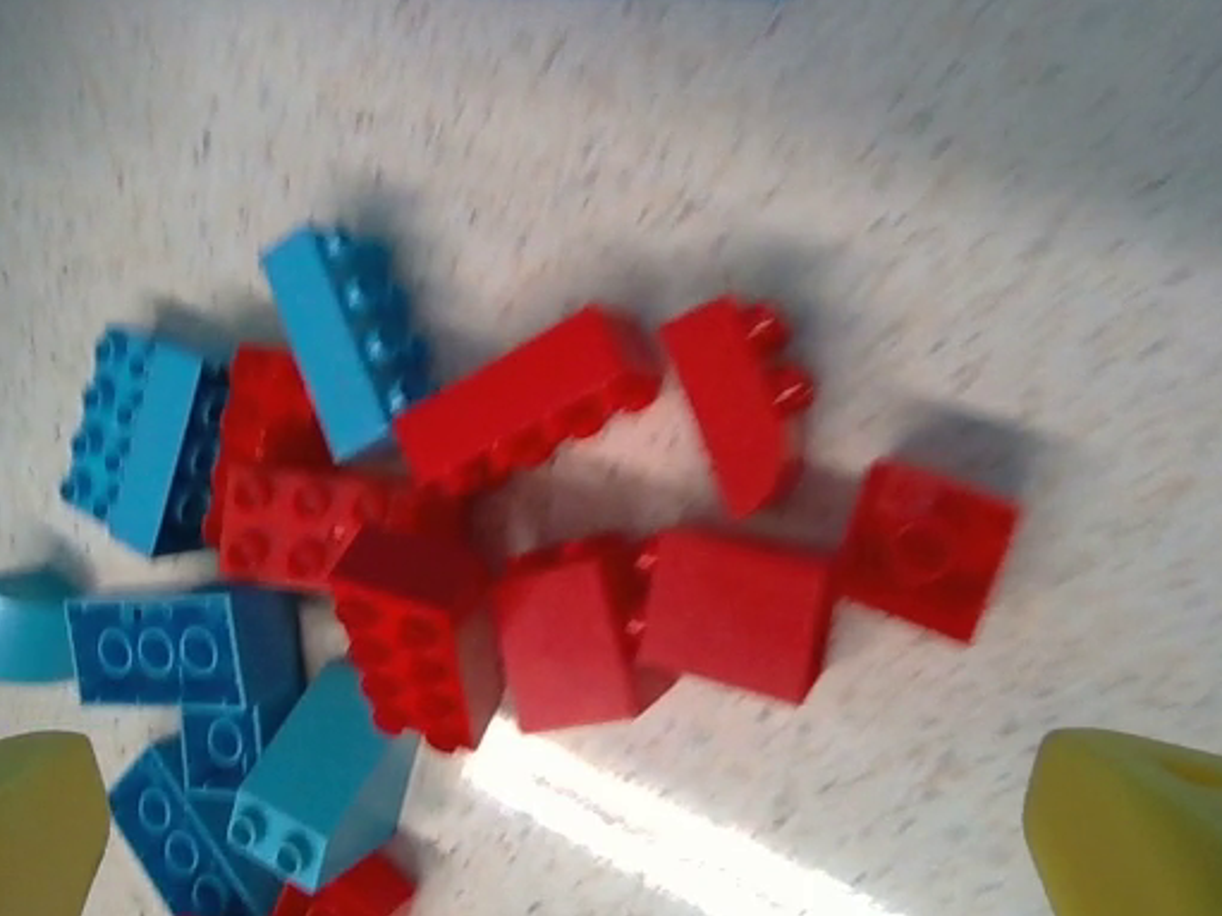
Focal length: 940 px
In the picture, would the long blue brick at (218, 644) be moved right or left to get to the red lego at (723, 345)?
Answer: Right.
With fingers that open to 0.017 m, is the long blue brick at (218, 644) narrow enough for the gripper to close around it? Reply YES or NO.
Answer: NO.
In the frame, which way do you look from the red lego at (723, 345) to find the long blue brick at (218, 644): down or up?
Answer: Down.
